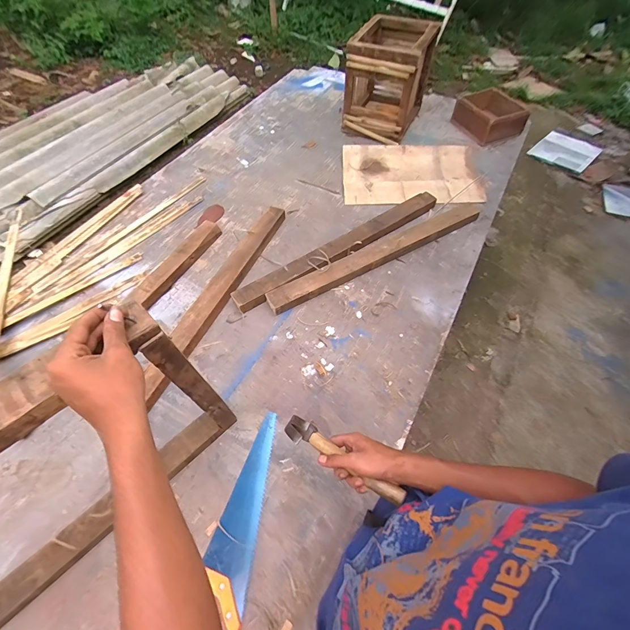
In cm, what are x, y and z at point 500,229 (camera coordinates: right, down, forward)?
(113.8, -52.3, 204.5)

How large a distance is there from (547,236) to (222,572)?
233.6 cm

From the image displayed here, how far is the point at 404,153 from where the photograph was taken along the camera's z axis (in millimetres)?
1295

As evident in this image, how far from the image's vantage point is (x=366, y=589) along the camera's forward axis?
32.1 centimetres

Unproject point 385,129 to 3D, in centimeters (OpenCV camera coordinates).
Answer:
(28.3, -74.4, 133.8)

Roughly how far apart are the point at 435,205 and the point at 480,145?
1.547 ft

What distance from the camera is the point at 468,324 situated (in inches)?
68.21

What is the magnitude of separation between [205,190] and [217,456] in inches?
36.40

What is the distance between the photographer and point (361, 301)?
0.954 m

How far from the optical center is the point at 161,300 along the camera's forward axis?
973 mm

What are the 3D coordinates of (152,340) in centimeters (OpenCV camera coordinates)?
(-20.2, 3.1, 41.4)

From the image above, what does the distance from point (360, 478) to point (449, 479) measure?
0.427 feet

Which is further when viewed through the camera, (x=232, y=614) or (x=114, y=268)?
(x=114, y=268)

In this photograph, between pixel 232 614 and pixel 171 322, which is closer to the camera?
pixel 232 614

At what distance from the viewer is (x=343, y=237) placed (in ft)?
3.415

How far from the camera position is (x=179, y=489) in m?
0.706

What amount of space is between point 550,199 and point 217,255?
235.6 cm

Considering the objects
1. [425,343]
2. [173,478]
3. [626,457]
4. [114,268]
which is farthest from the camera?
[114,268]

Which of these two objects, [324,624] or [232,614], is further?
[232,614]

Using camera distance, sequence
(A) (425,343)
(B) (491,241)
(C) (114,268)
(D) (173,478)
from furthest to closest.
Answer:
(B) (491,241), (C) (114,268), (A) (425,343), (D) (173,478)

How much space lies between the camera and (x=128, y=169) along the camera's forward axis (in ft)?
7.557

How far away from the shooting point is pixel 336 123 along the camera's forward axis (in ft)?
4.791

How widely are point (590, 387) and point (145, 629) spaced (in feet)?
6.200
